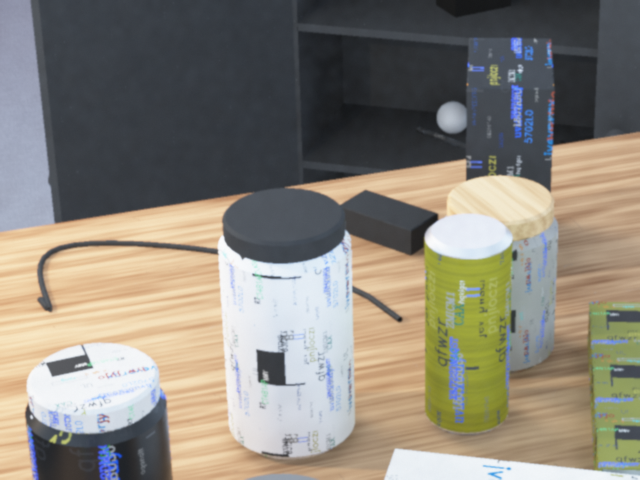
Depth of the can near [467, 323] minus depth of the jar near [98, 416] in m? -> 0.167 meters.
Please tell me whether the spot at [555, 175] or the spot at [266, 86] is farther from the camera. -> The spot at [266, 86].
Give me the range from the camera to the spot at [70, 469]. Use m. -> 0.966 meters.
The spot at [453, 260]: more than 0.45 meters from the lens or not? Write 1 for yes and 0 for no. -> 1
The spot at [167, 431] — depth in m? -> 0.994 meters.
Is the gap between the camera and the spot at [169, 53] smaller than 5 meters? Write 1 for yes and 0 for no. -> 1
I want to know how far the spot at [344, 301] is from the camera. Use m. -> 1.110 meters.
Not the pixel distance, the real one: how far is the jar near [98, 416] from the can near [467, 323] in m? -> 0.266 meters.
